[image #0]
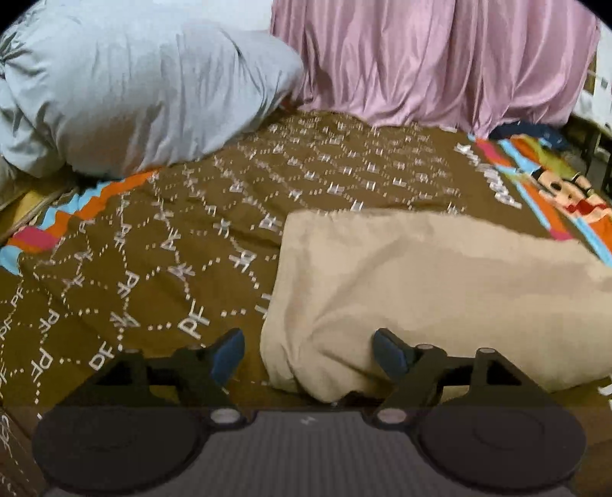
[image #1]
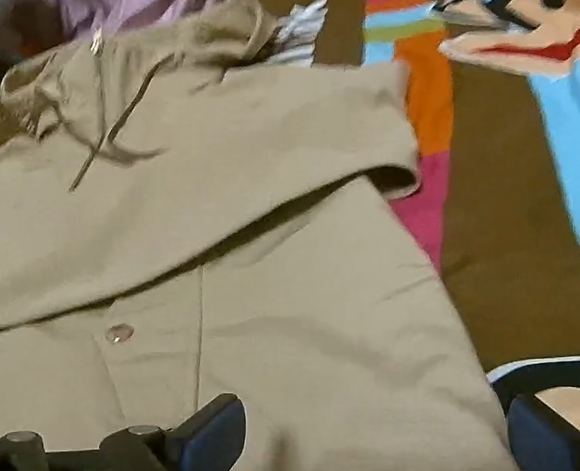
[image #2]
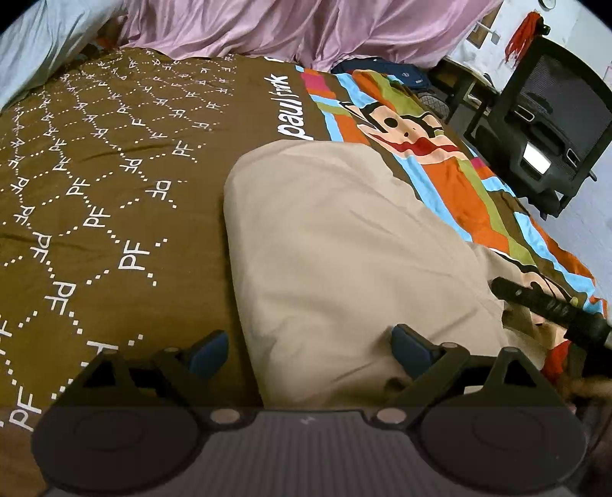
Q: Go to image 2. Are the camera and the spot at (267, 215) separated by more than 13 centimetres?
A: yes
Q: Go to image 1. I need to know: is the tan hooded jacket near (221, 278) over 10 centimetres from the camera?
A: yes
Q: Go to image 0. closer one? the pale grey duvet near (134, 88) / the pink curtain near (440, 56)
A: the pale grey duvet
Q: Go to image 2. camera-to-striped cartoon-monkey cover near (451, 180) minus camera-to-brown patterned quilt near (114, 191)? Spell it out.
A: twenty-eight centimetres
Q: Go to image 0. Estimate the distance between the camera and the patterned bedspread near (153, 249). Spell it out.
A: thirty-two centimetres
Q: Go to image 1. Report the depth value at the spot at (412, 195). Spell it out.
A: thirty-one centimetres
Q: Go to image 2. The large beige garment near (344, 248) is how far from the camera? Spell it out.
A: nineteen centimetres
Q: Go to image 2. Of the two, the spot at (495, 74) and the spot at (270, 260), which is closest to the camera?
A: the spot at (270, 260)
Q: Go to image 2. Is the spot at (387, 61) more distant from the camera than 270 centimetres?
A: no
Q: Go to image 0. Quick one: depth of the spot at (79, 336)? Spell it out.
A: twenty centimetres
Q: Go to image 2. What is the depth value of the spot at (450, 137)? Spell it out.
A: sixty-eight centimetres
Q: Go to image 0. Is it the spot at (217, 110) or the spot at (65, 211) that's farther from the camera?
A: the spot at (217, 110)
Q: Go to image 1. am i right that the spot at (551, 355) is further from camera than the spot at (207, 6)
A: no
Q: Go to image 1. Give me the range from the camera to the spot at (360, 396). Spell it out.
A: seventeen centimetres
